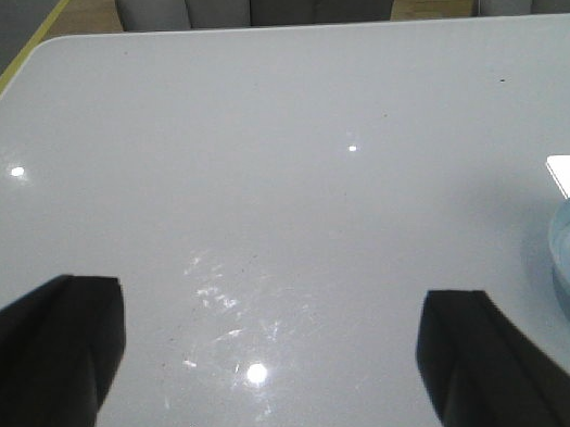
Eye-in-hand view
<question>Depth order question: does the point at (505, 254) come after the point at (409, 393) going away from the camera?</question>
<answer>yes</answer>
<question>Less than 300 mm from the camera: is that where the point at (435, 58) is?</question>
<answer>no</answer>
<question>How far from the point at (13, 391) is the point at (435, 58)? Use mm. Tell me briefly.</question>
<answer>The distance is about 705 mm.</answer>
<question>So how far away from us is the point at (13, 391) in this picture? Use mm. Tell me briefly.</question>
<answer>Roughly 76 mm from the viewpoint.</answer>
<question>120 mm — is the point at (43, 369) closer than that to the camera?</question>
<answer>yes</answer>
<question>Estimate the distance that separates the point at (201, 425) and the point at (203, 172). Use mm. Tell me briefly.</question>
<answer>~266 mm</answer>
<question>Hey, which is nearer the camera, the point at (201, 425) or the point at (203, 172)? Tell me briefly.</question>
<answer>It looks like the point at (201, 425) is nearer.</answer>
